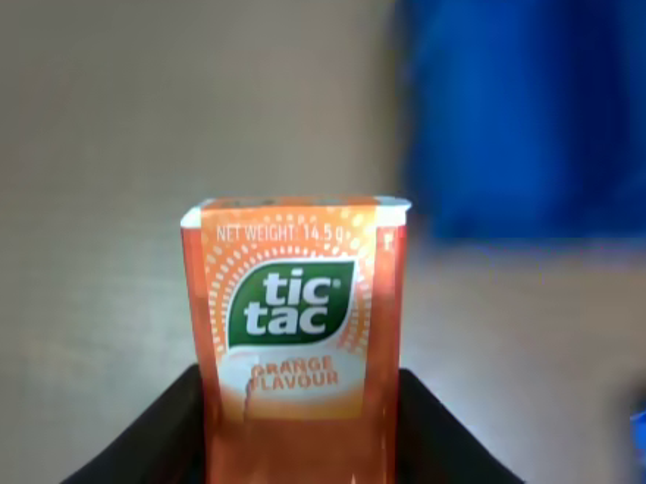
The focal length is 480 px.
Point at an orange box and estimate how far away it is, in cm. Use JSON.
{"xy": [294, 339], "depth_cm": 7.9}
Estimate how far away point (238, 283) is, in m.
0.078
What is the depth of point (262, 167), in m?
0.268
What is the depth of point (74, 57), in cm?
27.7
